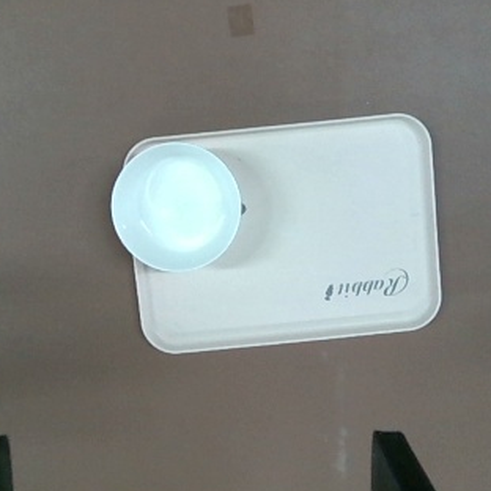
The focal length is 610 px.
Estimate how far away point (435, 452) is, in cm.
64.4
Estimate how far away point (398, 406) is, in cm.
63.8
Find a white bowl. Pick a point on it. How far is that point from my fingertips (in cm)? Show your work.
Where the fingertips would meet: pixel (194, 445), depth ≈ 16.4 cm
White bowl: pixel (177, 200), depth ≈ 59.8 cm
Ahead = object depth − fingertip depth = 59.8 − 16.4 = 43.4 cm
Right of the fingertips ≈ -4.4 cm
Down from the fingertips ≈ -7.6 cm
Distance = √(ahead² + right² + down²) = √(43.4² + (-4.4)² + (-7.6)²) = 44.3 cm
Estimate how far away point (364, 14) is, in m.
0.595
